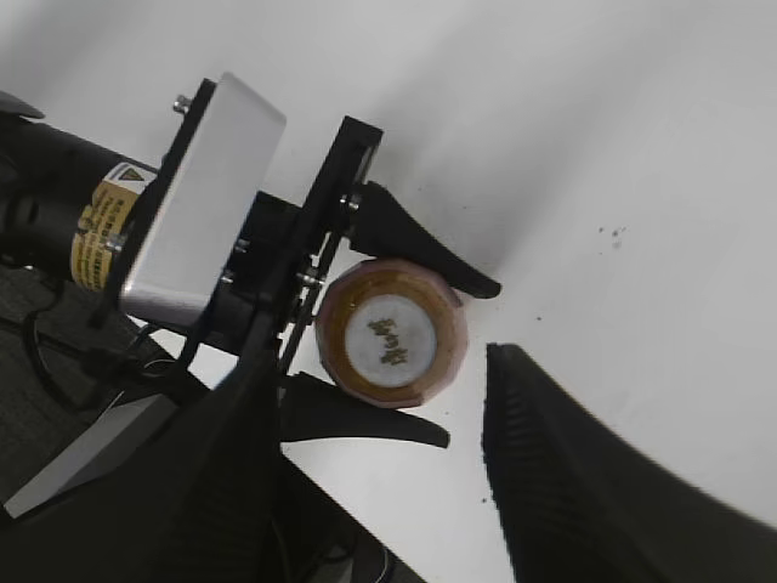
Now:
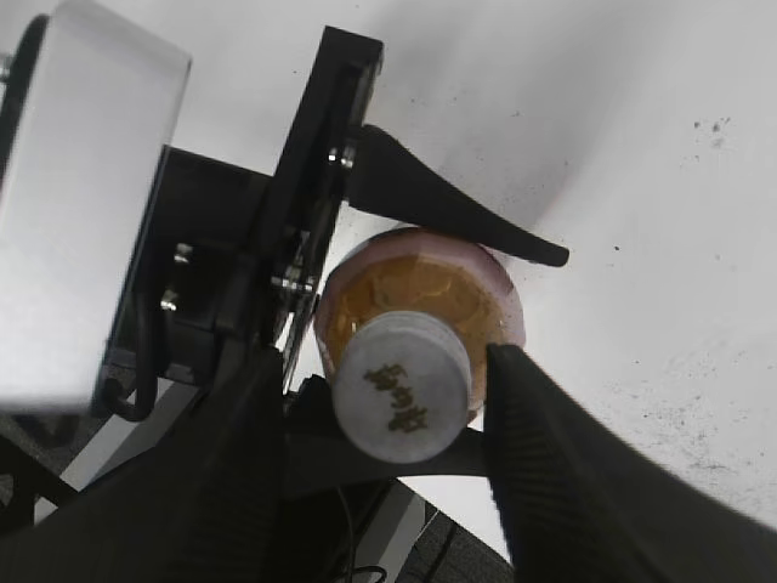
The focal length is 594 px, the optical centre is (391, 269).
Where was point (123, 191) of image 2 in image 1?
[248, 182]
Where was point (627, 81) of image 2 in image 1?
[550, 191]
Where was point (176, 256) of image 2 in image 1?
[237, 247]
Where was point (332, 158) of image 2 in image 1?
[342, 201]
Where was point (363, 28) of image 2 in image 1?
hidden
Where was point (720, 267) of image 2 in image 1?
[617, 342]
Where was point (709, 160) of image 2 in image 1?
[609, 257]
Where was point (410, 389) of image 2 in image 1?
[398, 336]
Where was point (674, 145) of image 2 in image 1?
[583, 242]
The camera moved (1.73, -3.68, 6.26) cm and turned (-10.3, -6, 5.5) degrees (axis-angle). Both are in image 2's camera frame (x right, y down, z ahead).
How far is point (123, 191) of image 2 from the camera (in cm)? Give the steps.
Same point in image 1: (248, 182)
Lens distortion: small
Corrected for the turn = (248, 182) rotated by (10.3, 6, -5.5) degrees = (295, 84)
Parallax in x = 295 - 123 = 172 px
Pixels from centre = 295 - 391 = -96 px
Depth = (focal length * move right - pixels from centre * move ahead) / parallax = (594 * 1.73 - (-96) * 6.26) / 172 = (1027.62 - (-600.96)) / 172 = 1628.58 / 172 = 9.5 cm
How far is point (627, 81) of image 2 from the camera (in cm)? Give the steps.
Same point in image 1: (550, 191)
Lens distortion: small
Corrected for the turn = (550, 191) rotated by (10.3, 6, -5.5) degrees = (613, 54)
Parallax in y = 54 - 81 = -27 px
Pixels from centre = 54 - 269 = -215 px
Depth = (focal length * move down - pixels from centre * move ahead) / parallax = (594 * (-3.68) - (-215) * 6.26) / (-27) = (-2185.92 - (-1345.9)) / (-27) = -840.02 / (-27) = 31.1 cm
